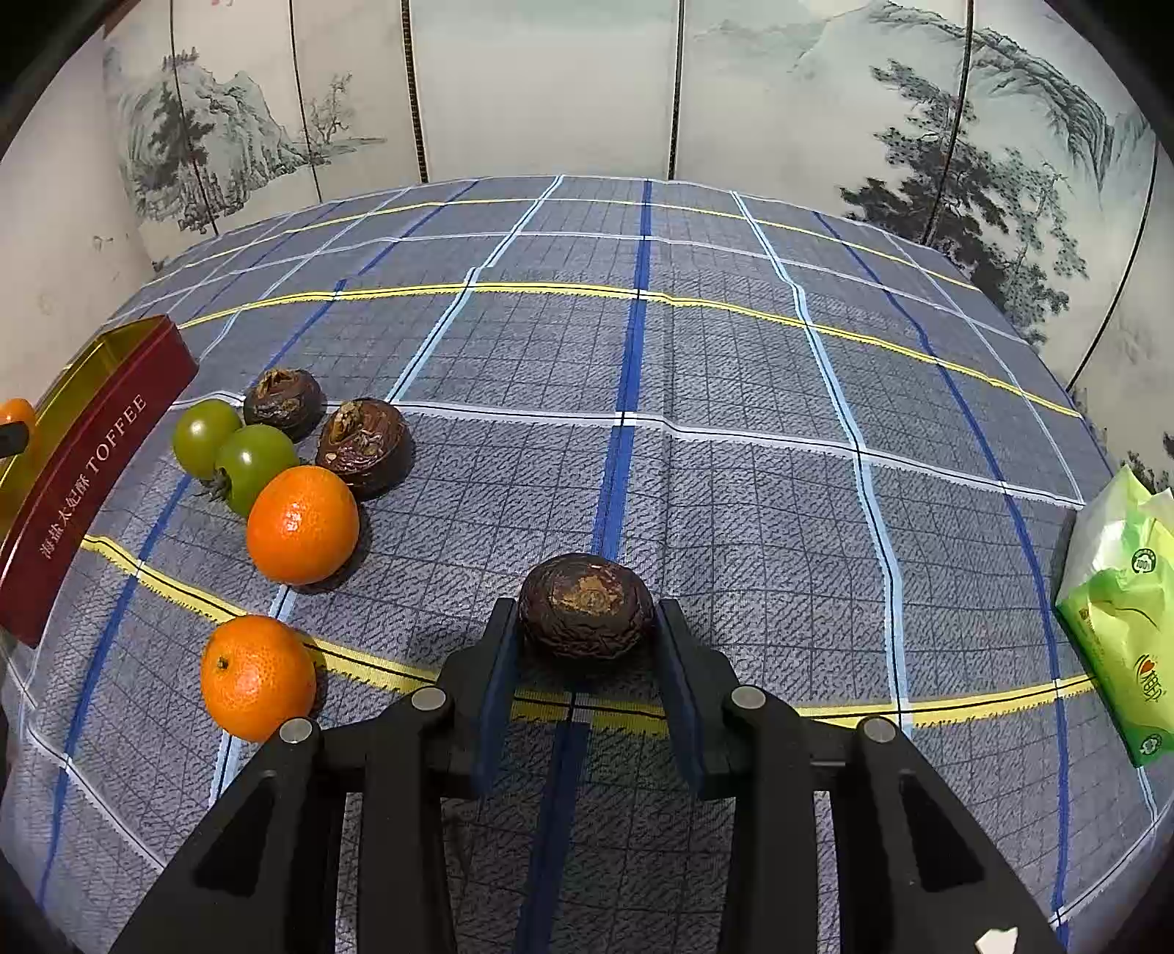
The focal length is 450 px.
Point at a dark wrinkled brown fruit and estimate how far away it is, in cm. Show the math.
Location: (585, 607)
Endpoints: (519, 607), (653, 607)
Span in the image = 653 − 519 = 134 px
True span ≈ 3.4 cm
Distance from the camera = focal length × true span / span in the image = 450 × 3.4 / 134 = 11.4 cm
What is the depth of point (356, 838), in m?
0.087
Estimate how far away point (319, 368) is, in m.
0.207
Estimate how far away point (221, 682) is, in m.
0.084
